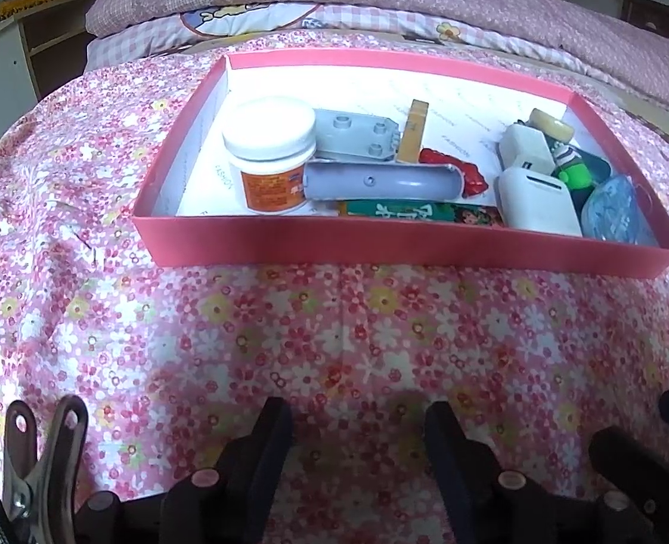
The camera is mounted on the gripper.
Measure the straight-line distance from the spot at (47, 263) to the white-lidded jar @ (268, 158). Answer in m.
About 0.116 m.

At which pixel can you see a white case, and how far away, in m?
(533, 197), 0.158 m

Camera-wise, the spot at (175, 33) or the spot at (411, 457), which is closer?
It looks like the spot at (411, 457) is nearer.

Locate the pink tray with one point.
(406, 249)

